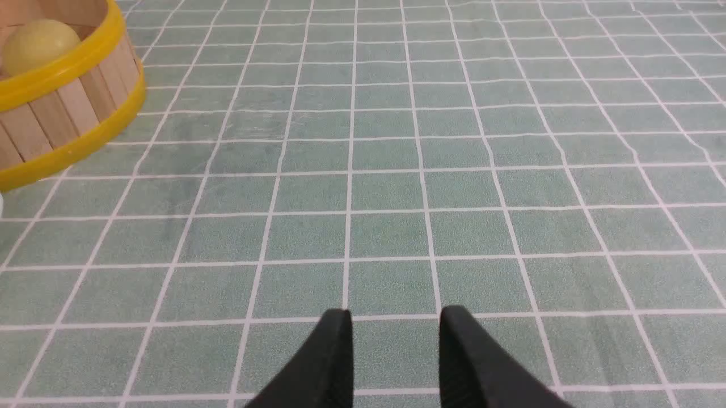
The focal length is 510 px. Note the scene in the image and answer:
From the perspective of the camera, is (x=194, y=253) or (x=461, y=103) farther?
(x=461, y=103)

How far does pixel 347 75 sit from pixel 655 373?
1.067ft

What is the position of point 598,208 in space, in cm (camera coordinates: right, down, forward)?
(13.8, -0.3, 31.8)

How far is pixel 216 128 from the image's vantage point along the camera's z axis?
0.393 meters

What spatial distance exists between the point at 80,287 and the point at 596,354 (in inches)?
10.60

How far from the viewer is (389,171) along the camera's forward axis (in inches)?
13.79

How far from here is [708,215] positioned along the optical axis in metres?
0.311

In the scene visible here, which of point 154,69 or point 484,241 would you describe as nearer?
point 484,241

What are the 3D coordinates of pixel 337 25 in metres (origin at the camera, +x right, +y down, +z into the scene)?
(-0.037, -0.193, 0.527)

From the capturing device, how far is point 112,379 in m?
0.241

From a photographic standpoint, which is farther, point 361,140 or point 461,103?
point 461,103

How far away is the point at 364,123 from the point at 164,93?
0.175 m

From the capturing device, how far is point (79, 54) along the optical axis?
341mm

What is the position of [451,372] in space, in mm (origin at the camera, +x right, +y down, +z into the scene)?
(15, 32, 103)

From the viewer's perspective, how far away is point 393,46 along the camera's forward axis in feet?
1.601

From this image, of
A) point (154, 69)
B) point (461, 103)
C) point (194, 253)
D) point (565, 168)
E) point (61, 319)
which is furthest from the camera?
point (154, 69)

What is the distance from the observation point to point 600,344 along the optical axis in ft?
0.818

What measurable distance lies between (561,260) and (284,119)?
0.230m

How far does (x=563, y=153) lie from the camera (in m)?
0.360

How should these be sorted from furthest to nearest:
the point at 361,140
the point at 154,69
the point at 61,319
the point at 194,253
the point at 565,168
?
the point at 154,69, the point at 361,140, the point at 565,168, the point at 194,253, the point at 61,319

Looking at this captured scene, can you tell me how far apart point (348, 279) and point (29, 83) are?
0.759 feet

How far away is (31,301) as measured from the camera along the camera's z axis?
10.85 inches

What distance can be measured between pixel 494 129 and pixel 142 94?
281 mm
